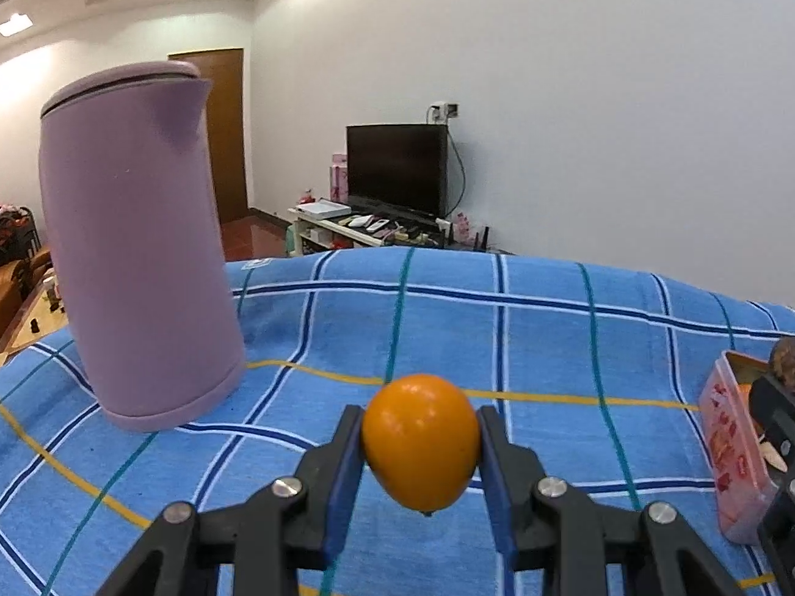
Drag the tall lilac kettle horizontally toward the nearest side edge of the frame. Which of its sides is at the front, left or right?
left
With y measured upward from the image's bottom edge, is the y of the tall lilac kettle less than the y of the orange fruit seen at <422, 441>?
no
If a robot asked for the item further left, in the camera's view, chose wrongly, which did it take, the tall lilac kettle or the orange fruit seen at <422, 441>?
the orange fruit
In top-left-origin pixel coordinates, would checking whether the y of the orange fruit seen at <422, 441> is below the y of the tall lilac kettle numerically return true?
no
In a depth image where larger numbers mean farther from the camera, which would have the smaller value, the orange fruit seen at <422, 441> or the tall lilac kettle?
the orange fruit
